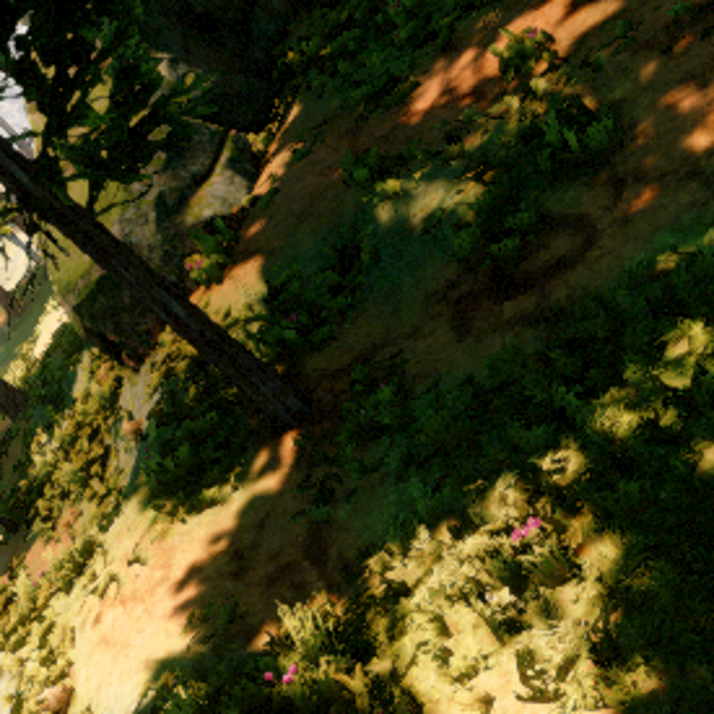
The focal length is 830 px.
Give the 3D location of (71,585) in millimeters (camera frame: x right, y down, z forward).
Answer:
(-2837, 2266, 7749)

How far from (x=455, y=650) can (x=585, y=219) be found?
3.41 meters

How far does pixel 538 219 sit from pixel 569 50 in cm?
189

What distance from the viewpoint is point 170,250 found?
9.71 m

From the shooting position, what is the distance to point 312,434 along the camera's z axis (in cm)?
708

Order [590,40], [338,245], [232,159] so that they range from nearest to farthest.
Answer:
[590,40], [338,245], [232,159]

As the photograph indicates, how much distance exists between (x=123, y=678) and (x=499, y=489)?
10.6ft

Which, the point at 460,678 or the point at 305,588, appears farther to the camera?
the point at 305,588

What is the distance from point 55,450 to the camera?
14.1 m

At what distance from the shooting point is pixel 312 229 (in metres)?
8.67

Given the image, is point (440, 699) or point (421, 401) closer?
point (440, 699)

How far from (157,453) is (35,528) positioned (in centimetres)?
600

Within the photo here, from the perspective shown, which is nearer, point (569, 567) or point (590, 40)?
point (569, 567)

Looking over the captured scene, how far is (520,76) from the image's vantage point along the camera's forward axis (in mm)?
8053

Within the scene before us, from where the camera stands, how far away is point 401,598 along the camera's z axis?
5019mm

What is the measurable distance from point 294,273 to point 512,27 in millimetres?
3171

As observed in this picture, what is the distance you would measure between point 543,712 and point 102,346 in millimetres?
8546

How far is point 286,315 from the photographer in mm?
8299

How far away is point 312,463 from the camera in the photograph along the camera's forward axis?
22.1 feet

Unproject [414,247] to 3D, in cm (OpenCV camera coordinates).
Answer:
(45, -94, 765)

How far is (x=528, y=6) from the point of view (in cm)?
871

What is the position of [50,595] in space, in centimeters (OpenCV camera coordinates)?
(-322, 251, 818)

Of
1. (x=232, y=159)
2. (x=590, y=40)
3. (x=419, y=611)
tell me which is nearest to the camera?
(x=419, y=611)
